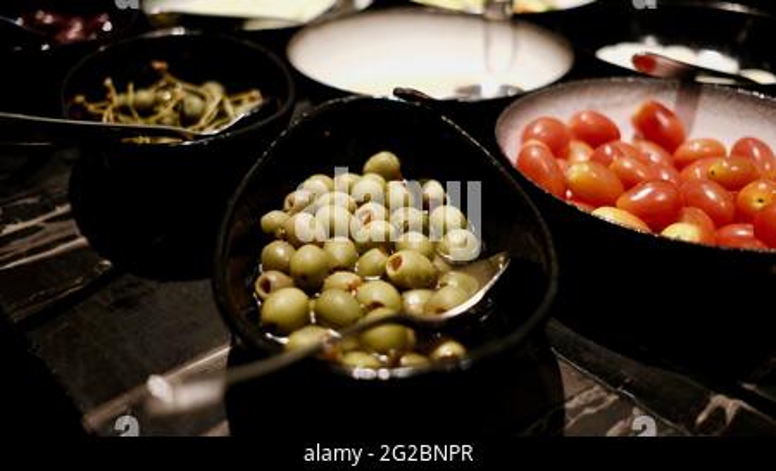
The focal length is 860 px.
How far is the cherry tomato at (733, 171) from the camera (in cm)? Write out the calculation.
Edges: (707, 173), (759, 173)
Real size ≈ 2.5 cm
Size in pixels = 759 − 707 = 52 px
Depth = focal length × real size ÷ size in pixels = 860 × 2.5 ÷ 52 = 41.3 cm
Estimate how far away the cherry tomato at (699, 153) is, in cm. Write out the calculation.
Edges: (673, 160), (724, 145)
Real size ≈ 2.7 cm
Size in pixels = √((724 − 673)² + (160 − 145)²) = 53 px
Depth = focal length × real size ÷ size in pixels = 860 × 2.7 ÷ 53 = 43.8 cm
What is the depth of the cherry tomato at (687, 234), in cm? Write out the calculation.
Edges: (661, 230), (714, 241)
Real size ≈ 2.3 cm
Size in pixels = √((714 − 661)² + (241 − 230)²) = 54 px
Depth = focal length × real size ÷ size in pixels = 860 × 2.3 ÷ 54 = 36.6 cm
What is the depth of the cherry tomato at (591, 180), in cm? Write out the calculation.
Edges: (566, 184), (623, 184)
Real size ≈ 2.7 cm
Size in pixels = 623 − 566 = 57 px
Depth = focal length × real size ÷ size in pixels = 860 × 2.7 ÷ 57 = 40.7 cm
